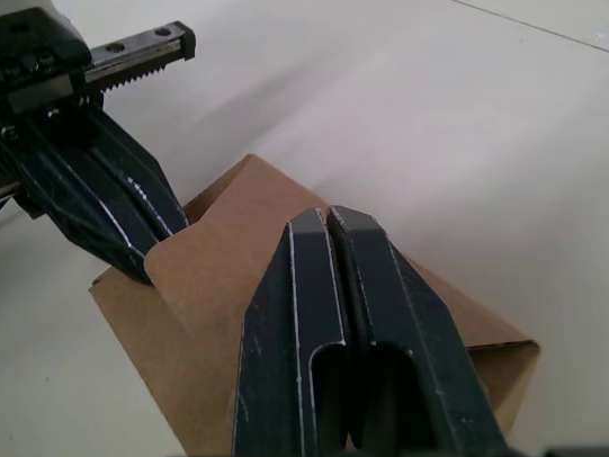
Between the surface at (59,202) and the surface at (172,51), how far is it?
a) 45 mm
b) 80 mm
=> b
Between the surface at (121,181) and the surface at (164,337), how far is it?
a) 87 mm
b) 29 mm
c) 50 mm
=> c
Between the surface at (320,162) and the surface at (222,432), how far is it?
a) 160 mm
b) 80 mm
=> a
